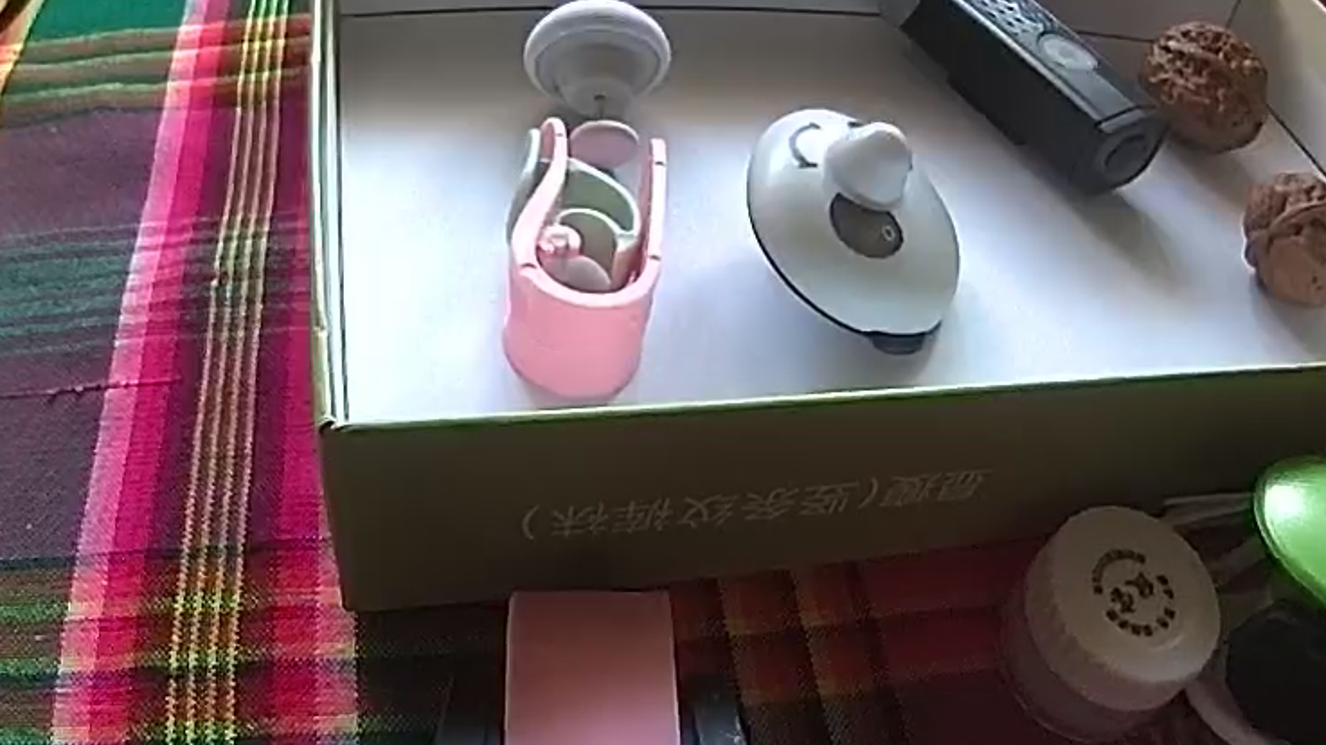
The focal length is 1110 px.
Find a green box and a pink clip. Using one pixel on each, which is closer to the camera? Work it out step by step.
Green box: at (1236, 378), depth ≈ 12.7 cm
Pink clip: at (578, 288), depth ≈ 15.9 cm
Comparison: 12.7 < 15.9
Closer: green box
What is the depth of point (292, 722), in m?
0.127
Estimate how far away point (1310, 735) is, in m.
0.115
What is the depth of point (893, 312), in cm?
16.1
